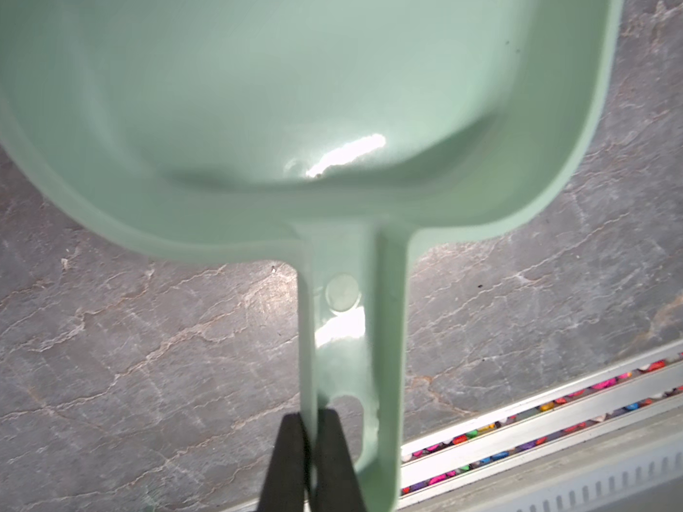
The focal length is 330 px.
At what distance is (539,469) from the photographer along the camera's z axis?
0.28 m

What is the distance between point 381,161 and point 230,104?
0.158ft

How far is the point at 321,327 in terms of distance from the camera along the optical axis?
0.285 feet

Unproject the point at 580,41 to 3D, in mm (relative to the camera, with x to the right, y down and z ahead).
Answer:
(63, -54, 94)

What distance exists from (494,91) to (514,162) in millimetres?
23

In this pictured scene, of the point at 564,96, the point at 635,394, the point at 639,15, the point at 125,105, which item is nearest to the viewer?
the point at 125,105

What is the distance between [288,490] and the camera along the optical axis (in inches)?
2.65

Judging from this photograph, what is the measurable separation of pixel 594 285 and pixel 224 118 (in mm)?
242

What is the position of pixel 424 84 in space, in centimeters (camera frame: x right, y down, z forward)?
(2.5, -4.9, 10.3)

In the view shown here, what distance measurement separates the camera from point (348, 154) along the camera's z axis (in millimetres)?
102

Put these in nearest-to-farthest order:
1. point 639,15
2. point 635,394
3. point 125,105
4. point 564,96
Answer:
point 125,105
point 564,96
point 639,15
point 635,394

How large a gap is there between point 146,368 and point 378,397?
0.532ft

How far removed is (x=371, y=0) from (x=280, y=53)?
29 mm

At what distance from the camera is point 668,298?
0.796 ft

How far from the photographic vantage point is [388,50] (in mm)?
97

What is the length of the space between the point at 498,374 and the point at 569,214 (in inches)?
4.18

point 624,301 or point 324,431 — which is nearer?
point 324,431

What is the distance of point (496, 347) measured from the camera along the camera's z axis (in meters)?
0.23

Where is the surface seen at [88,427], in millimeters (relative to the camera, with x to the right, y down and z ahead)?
(-163, 103, 195)

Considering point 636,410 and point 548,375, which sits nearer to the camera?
point 548,375

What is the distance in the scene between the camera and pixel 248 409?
0.696 ft

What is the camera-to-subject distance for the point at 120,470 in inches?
8.29

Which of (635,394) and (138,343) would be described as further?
(635,394)
